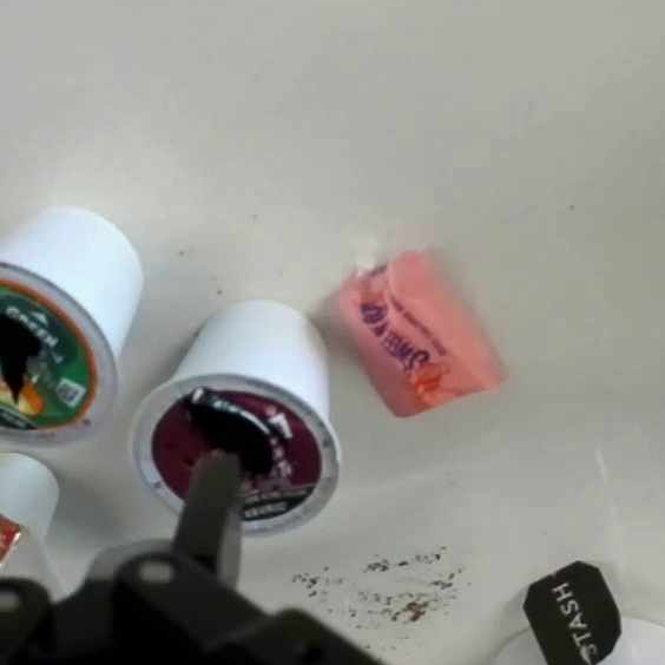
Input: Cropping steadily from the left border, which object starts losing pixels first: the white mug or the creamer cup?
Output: the creamer cup
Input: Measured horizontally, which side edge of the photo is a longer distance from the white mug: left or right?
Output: left
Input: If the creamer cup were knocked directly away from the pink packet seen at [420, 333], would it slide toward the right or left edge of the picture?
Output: left
